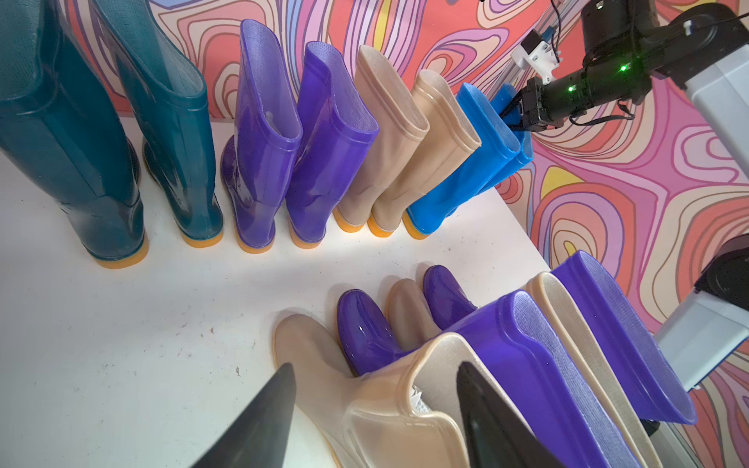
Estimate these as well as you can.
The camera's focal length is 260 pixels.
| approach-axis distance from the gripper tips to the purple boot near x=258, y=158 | 20.5 cm |
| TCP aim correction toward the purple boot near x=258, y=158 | left: 11.8 cm and up: 2.9 cm |
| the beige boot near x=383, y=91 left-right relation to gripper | right |
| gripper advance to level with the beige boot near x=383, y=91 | 31.7 cm |
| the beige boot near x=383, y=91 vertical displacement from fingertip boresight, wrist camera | up: 8.4 cm |
